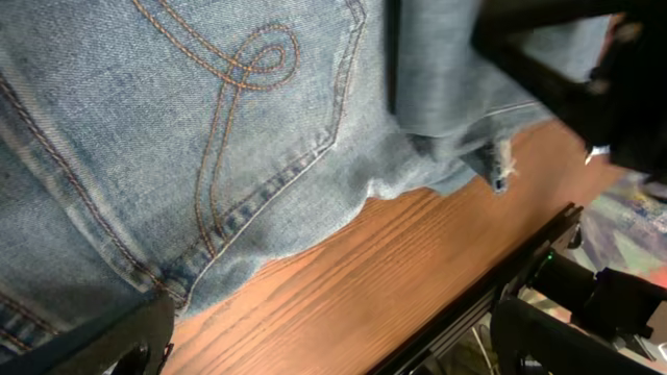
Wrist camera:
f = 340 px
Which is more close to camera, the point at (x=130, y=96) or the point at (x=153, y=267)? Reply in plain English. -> Comparing the point at (x=130, y=96) and the point at (x=153, y=267), the smaller distance from the camera belongs to the point at (x=130, y=96).
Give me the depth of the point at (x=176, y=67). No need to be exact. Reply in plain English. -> The distance from the camera to the point at (x=176, y=67) comes out to 5 in.
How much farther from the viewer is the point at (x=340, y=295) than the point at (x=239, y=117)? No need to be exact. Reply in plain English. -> Compared with the point at (x=239, y=117), the point at (x=340, y=295) is farther from the lens by 5 in.
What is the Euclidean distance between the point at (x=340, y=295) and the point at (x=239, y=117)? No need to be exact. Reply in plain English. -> Taking depth into account, the point at (x=340, y=295) and the point at (x=239, y=117) are 7 in apart.
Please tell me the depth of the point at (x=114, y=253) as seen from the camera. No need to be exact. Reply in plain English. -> The point at (x=114, y=253) is at a depth of 6 in.
